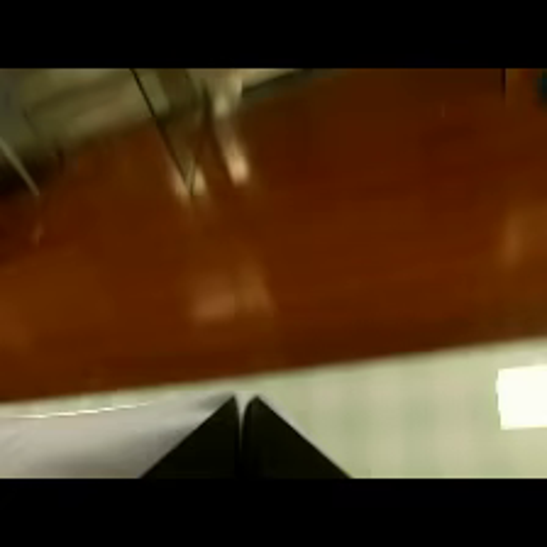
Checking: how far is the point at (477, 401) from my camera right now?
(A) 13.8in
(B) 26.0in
B
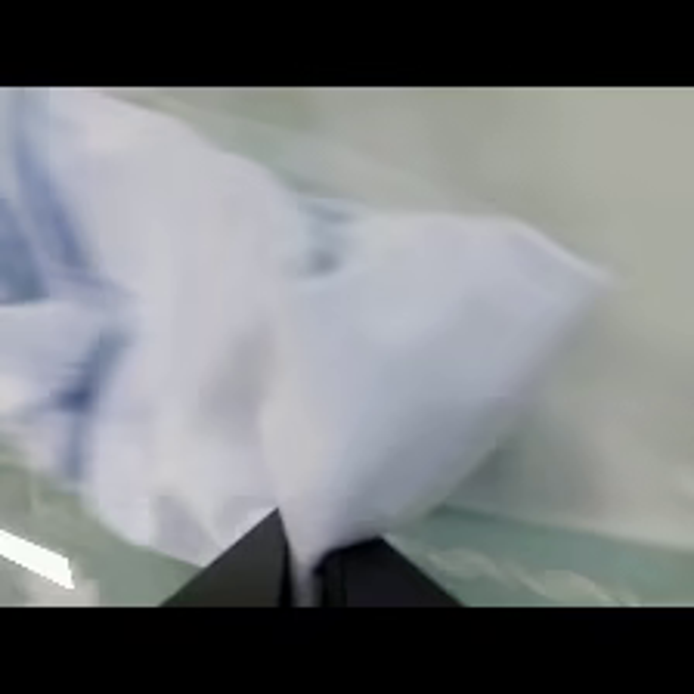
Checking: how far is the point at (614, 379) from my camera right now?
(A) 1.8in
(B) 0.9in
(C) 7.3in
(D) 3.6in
C
